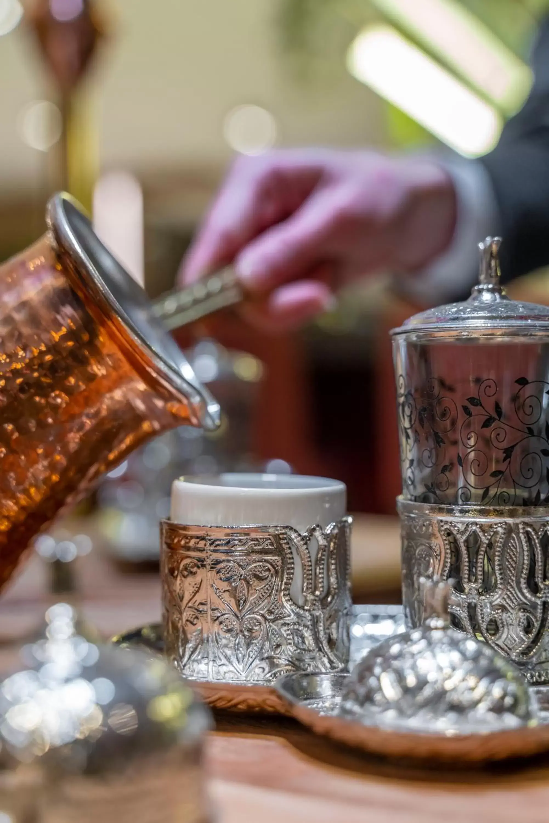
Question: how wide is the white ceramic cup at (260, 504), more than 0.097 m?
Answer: No.

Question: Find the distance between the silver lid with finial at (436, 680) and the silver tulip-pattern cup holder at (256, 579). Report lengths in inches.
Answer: 3 in.

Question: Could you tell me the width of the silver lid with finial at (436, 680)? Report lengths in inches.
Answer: 2 in.

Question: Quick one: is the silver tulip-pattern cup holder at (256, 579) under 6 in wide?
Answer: Yes.

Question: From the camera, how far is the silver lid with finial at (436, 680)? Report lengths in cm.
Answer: 38 cm.

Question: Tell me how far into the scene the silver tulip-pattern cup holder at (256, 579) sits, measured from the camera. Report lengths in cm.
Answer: 43 cm.

